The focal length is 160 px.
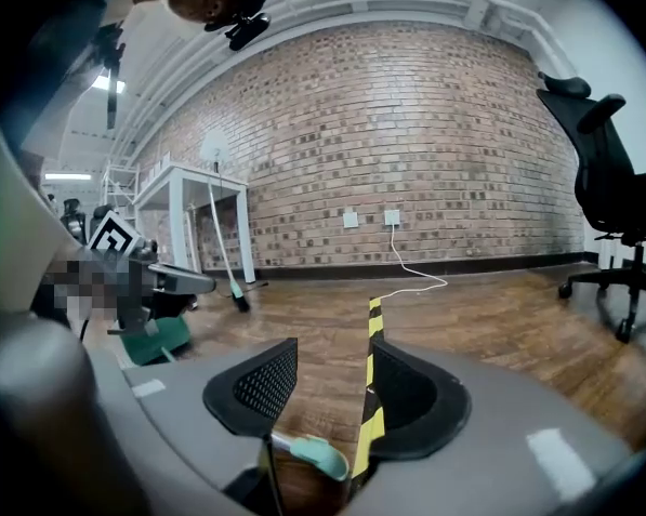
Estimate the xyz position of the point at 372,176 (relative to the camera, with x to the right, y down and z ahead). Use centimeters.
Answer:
(30.1, -50.2, 91.6)

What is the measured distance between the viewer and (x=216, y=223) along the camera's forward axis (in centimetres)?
79.8

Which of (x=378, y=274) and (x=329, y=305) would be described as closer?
(x=329, y=305)

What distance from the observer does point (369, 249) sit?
3.243ft

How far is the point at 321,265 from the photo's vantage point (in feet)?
3.582

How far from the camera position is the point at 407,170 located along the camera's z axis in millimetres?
848

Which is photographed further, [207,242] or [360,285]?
[207,242]

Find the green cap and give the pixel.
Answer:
(319, 459)

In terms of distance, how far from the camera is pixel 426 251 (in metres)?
0.886

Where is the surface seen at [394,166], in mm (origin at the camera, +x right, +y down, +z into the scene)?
(429, -567, 867)

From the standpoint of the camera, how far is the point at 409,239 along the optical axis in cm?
90.9

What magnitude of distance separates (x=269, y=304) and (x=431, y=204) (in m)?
1.059

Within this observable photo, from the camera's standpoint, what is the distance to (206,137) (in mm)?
865

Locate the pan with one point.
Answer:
(160, 339)

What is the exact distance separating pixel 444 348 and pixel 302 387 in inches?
13.79

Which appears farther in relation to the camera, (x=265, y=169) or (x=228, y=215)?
(x=228, y=215)

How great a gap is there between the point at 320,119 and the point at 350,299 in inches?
46.60

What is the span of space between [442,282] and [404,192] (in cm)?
57.4

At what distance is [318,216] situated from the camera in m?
1.052
